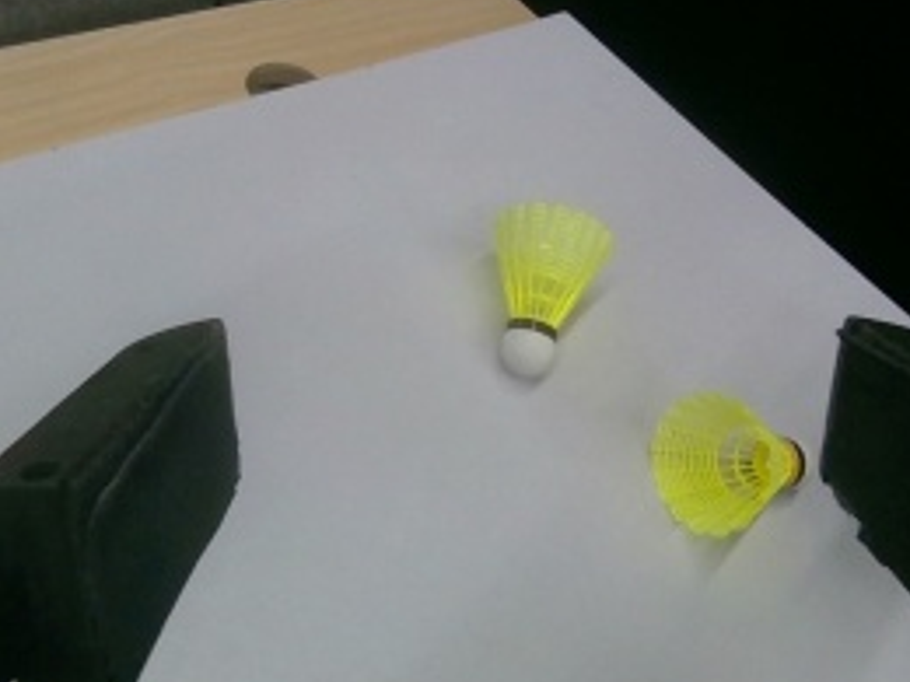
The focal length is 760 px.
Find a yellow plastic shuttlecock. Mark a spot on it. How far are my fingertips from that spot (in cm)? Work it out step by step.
Where the fingertips would meet: at (525, 358), depth ≈ 11.2 cm
Yellow plastic shuttlecock: at (554, 243), depth ≈ 37.3 cm
Ahead = object depth − fingertip depth = 37.3 − 11.2 = 26.1 cm
Right of the fingertips ≈ 3.9 cm
Down from the fingertips ≈ -4.1 cm
Distance = √(ahead² + right² + down²) = √(26.1² + 3.9² + (-4.1)²) = 26.7 cm
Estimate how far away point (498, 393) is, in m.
0.368
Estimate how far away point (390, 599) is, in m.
0.296
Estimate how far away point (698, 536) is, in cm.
35.6
